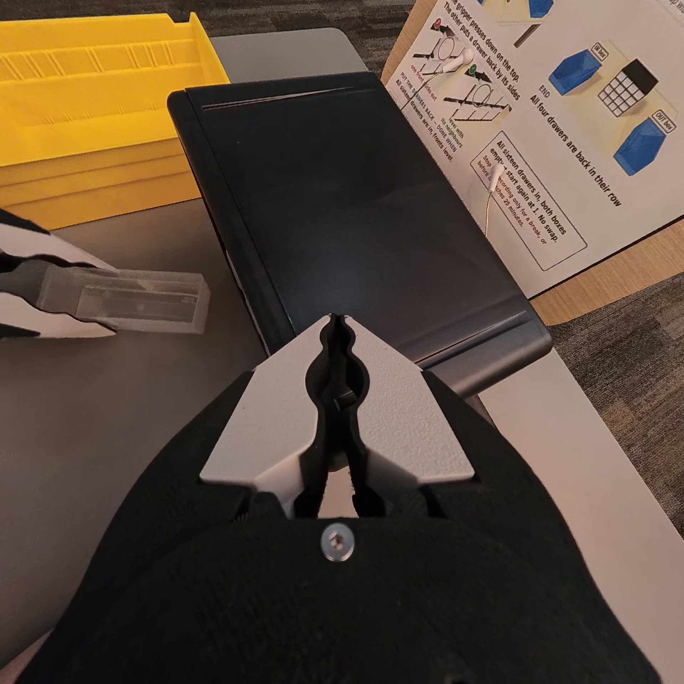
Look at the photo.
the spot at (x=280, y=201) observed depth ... 0.176 m
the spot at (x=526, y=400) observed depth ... 0.399 m
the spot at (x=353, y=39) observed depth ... 1.821 m
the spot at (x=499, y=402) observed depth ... 0.392 m
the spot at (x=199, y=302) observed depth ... 0.320 m
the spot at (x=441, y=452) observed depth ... 0.070 m
